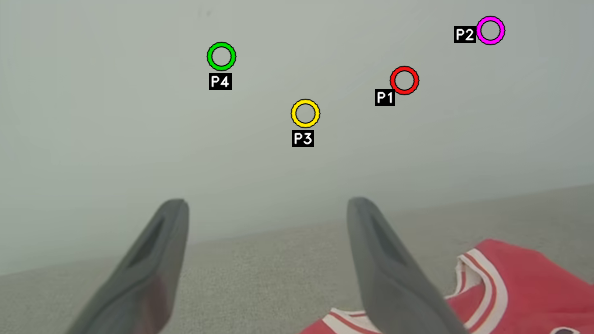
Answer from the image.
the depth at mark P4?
0.577 m

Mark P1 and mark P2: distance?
0.159 m

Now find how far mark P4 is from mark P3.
0.151 m

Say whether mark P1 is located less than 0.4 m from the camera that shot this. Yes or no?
no

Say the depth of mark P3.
0.631 m

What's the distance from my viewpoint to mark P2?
0.653 m

